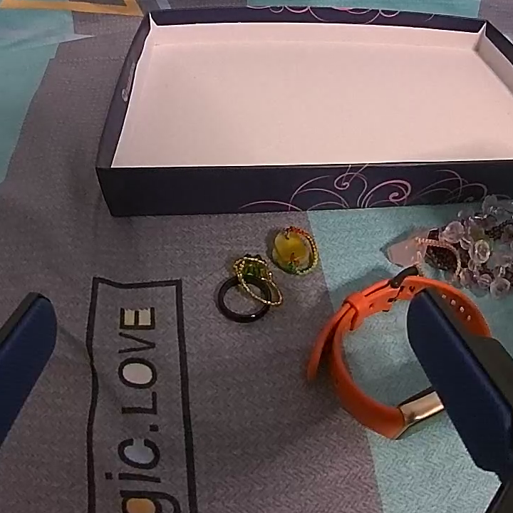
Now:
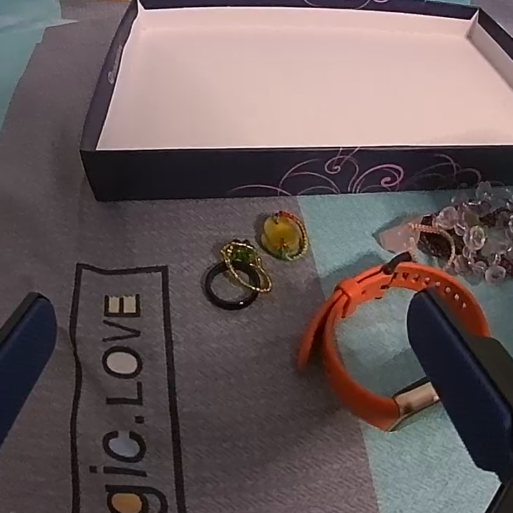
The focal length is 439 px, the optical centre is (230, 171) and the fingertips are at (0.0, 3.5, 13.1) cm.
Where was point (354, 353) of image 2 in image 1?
[361, 364]
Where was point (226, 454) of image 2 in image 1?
[235, 460]
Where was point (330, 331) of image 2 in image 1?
[338, 343]
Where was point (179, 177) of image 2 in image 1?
[192, 194]
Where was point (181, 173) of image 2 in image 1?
[195, 190]
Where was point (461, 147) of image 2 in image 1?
[467, 163]
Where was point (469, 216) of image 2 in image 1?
[475, 231]
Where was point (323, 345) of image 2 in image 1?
[331, 357]
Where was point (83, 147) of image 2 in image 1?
[98, 165]
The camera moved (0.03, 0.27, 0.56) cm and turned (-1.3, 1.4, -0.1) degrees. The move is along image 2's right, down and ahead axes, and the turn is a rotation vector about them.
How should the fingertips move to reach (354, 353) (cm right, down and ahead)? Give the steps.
Match in image 1: (361, 364)
Lens distortion: too large to triangulate
Depth ~ 15.2 cm
Right of the camera ~ 4.7 cm
Down from the camera ~ 6.9 cm
Offset = (right, down, depth) - fingertips = (4.7, 6.9, 15.2) - (0.0, 3.5, 13.1) = (4.7, 3.4, 2.1) cm
Between the fingers? no
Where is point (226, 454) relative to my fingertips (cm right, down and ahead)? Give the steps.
Match in image 1: (235, 460)
Lens distortion: too large to triangulate
Depth ~ 12.5 cm
Right of the camera ~ -0.1 cm
Down from the camera ~ 9.5 cm
Offset = (right, down, depth) - fingertips = (-0.1, 9.5, 12.5) - (0.0, 3.5, 13.1) = (-0.1, 6.0, -0.6) cm
Between the fingers? no
